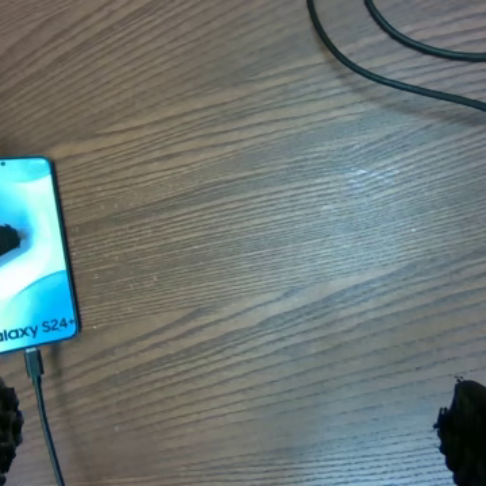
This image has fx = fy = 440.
What's the sideways correction so the jaws line up with the phone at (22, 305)?
(A) 17.8 centimetres to the right
(B) 17.8 centimetres to the left
B
Distance the end effector must still advance to draw level with the phone?
(A) 22.8 centimetres
(B) 5.8 centimetres
(C) 11.5 centimetres
A
